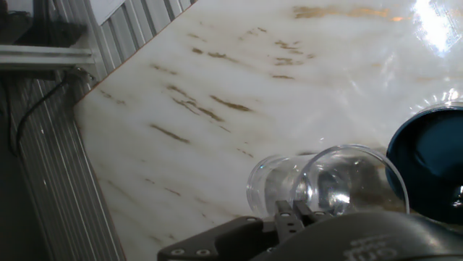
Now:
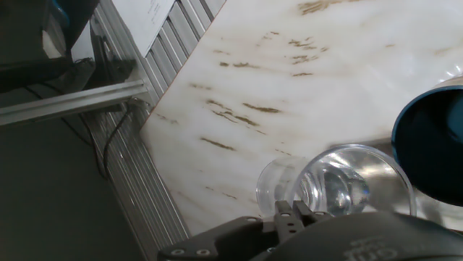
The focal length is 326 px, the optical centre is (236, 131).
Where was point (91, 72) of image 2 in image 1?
[26, 28]
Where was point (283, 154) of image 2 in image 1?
[244, 155]
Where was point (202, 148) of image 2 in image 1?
[151, 136]
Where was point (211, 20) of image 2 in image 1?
[192, 2]
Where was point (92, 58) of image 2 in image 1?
[29, 13]
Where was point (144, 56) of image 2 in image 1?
[99, 23]
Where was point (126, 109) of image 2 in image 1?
[62, 79]
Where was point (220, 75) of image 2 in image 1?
[190, 61]
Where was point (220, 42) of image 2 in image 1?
[198, 27]
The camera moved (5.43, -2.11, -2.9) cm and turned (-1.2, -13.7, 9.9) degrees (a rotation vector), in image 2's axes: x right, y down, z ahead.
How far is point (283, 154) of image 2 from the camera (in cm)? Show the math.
Same point in image 1: (244, 155)
Lens distortion: small
With the camera's turn undone = (244, 155) rotated by (1.2, 13.7, -9.9) degrees = (327, 140)
Parallax in x = 327 - 283 = 44 px
Pixels from centre = 327 - 236 = 91 px
Depth = (focal length * move right - pixels from centre * move ahead) / parallax = (326 * 5.43 - 91 * (-2.9)) / 44 = (1770.18 - (-263.9)) / 44 = 2034.08 / 44 = 46.2 cm
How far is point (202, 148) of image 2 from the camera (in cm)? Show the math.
Same point in image 1: (151, 136)
Lens distortion: small
With the camera's turn undone = (151, 136) rotated by (1.2, 13.7, -9.9) degrees = (232, 137)
Parallax in x = 232 - 202 = 30 px
Pixels from centre = 232 - 236 = -4 px
Depth = (focal length * move right - pixels from centre * move ahead) / parallax = (326 * 5.43 - (-4) * (-2.9)) / 30 = (1770.18 - 11.6) / 30 = 1758.58 / 30 = 58.6 cm
